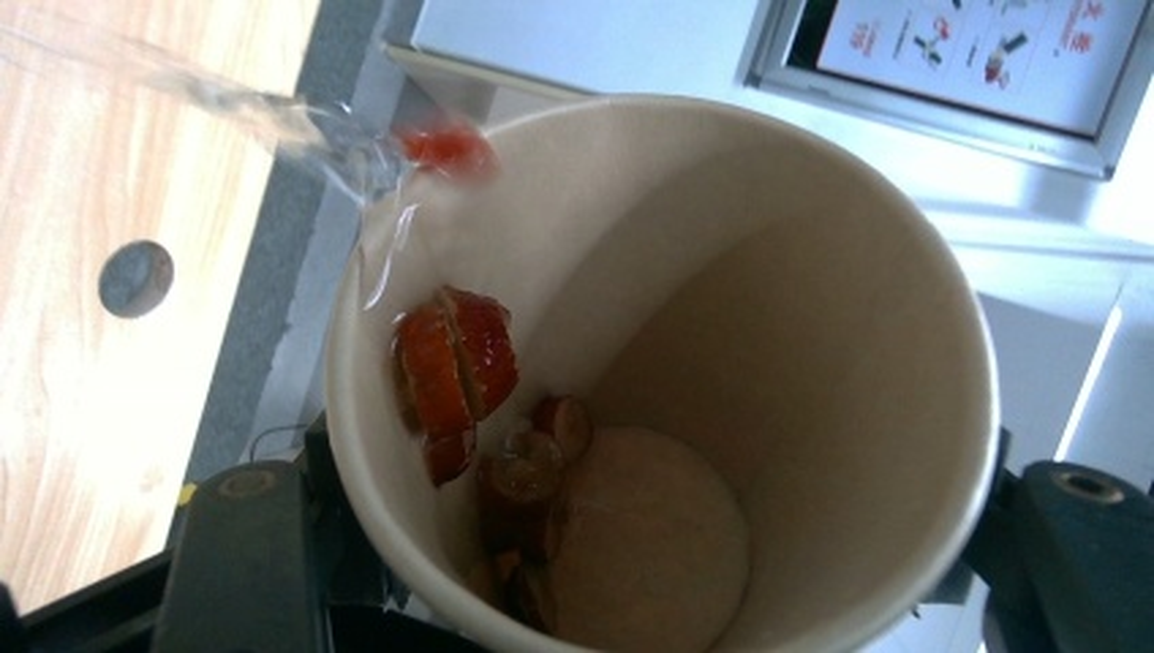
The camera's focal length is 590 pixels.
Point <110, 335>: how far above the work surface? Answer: 0.0 in
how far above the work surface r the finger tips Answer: 12.3 in
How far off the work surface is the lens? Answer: 12.7 in
